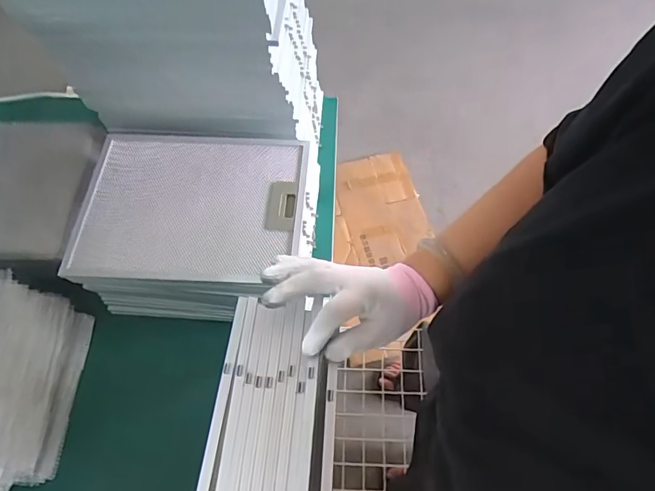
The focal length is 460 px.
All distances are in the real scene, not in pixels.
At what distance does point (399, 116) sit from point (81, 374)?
1.519m

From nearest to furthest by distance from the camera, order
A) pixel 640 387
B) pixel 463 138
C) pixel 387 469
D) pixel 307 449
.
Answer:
pixel 640 387 → pixel 307 449 → pixel 387 469 → pixel 463 138

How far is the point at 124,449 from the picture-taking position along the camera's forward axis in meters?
0.700

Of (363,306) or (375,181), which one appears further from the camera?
(375,181)

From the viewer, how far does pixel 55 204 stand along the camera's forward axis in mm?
788

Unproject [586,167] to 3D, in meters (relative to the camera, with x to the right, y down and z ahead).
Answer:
(0.148, -0.044, 0.264)

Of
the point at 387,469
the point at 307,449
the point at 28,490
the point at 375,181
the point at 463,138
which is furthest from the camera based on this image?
the point at 463,138

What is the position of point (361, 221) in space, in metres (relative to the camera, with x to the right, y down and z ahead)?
(0.124, -0.089, 1.693)

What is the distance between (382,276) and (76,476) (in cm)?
57.8

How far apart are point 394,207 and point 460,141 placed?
1.835 ft

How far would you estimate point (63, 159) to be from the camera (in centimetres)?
82.3

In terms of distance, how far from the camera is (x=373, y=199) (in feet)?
5.740

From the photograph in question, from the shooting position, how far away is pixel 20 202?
784mm

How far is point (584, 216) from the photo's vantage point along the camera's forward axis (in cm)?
25.1

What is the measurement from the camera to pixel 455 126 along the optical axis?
6.659ft

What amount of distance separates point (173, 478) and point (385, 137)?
1.534 meters

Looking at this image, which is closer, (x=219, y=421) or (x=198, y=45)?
(x=219, y=421)

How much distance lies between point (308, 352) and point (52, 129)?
72.3 cm

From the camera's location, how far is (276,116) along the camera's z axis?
2.383ft

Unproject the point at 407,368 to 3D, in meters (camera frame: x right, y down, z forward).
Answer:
(0.160, 0.247, 0.925)

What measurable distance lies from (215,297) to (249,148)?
9.33 inches

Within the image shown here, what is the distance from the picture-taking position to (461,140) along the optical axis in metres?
2.037

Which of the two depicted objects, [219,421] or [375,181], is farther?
[375,181]
